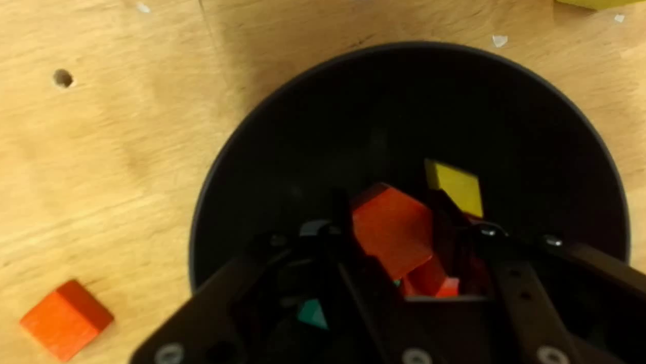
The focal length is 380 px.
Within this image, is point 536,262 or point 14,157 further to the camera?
point 14,157

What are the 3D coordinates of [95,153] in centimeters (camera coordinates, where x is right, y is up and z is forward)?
(-12.1, 1.5, 20.1)

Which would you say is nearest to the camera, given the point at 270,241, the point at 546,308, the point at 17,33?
the point at 546,308

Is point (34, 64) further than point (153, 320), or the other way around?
point (153, 320)

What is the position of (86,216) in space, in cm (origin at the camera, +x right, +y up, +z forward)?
(-12.9, -1.9, 20.6)

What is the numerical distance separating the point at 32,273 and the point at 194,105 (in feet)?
0.43

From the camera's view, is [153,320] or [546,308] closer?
[546,308]

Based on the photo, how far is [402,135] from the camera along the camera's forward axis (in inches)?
7.39

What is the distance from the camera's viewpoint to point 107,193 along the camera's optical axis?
0.20 meters

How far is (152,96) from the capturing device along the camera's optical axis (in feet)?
0.65

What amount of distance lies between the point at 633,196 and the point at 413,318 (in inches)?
8.12

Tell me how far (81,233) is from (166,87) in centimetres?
9.4

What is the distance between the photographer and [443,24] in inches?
7.64

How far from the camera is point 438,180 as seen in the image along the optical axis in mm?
179

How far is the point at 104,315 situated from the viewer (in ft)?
0.69

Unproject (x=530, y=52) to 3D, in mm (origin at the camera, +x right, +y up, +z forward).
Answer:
(109, 68, 197)

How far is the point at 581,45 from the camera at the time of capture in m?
0.20

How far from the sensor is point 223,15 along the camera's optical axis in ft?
0.63

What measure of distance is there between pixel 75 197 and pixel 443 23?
216 mm

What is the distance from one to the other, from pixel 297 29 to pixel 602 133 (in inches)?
6.85

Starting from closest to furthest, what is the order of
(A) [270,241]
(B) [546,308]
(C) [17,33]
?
(B) [546,308], (A) [270,241], (C) [17,33]

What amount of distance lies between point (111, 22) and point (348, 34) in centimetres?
12.0

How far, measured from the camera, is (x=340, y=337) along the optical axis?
8.4cm
